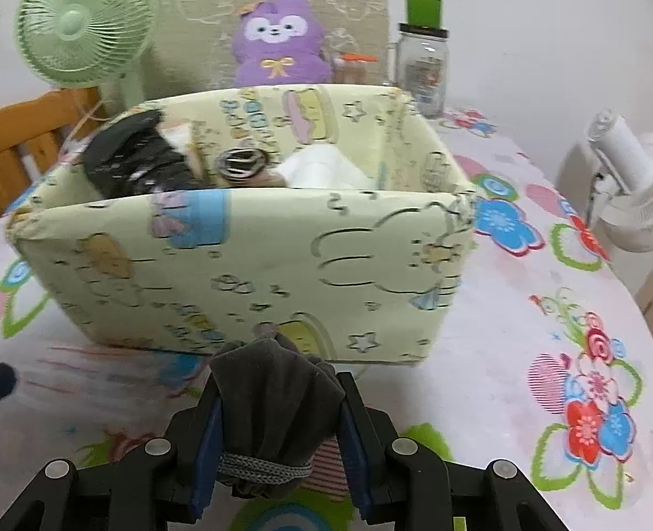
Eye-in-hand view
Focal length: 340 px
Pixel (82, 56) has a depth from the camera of 0.29 meters.
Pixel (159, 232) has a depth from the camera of 0.10 meters.
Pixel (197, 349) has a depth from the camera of 0.16 meters.
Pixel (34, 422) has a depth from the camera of 0.13 meters.
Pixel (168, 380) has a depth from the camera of 0.16 meters.
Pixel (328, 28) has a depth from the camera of 0.49 meters.
